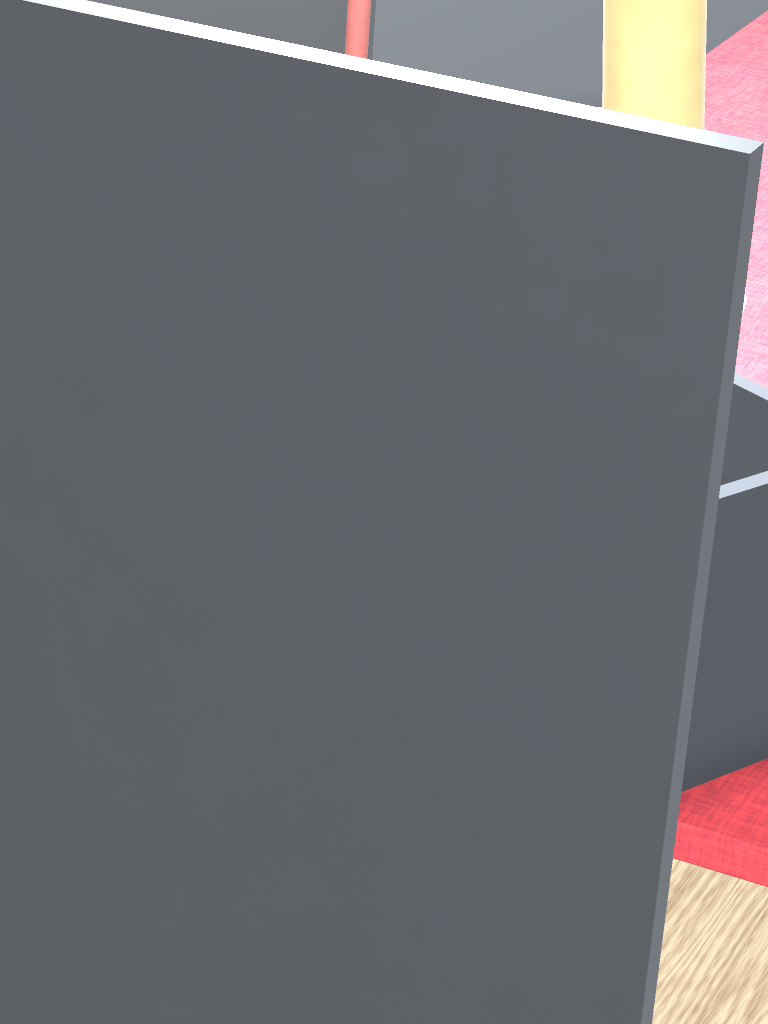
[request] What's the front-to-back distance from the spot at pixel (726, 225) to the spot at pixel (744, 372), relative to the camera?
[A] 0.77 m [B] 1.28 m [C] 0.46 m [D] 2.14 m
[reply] [B]
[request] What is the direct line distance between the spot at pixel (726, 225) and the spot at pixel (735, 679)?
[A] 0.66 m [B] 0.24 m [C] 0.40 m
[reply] [A]
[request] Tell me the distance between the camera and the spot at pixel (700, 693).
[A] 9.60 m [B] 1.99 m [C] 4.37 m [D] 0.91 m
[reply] [B]
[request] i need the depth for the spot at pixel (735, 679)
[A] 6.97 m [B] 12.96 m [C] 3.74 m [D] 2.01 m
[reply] [D]
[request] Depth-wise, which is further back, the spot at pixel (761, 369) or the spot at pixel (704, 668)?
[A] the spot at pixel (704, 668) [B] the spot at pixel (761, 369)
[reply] [B]
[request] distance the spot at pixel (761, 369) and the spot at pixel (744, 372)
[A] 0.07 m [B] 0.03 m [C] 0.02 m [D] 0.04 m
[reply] [C]
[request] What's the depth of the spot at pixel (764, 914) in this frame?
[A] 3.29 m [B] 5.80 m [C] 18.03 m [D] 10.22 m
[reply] [A]
